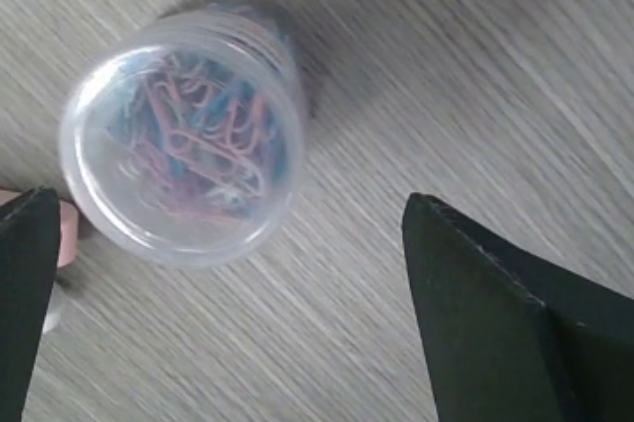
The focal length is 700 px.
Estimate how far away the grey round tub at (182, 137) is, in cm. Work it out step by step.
Physical span: about 6.1 cm
Edge pixels: (60, 153), (306, 122)
Span in the image = sqrt((306 - 60)^2 + (153 - 122)^2) = 248 px
Distance from the camera = focal length * physical span / span in the image = 700 * 6.1 / 248 = 17.2 cm
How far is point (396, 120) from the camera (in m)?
0.209
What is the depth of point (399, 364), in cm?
23.9
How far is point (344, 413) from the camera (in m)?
0.250
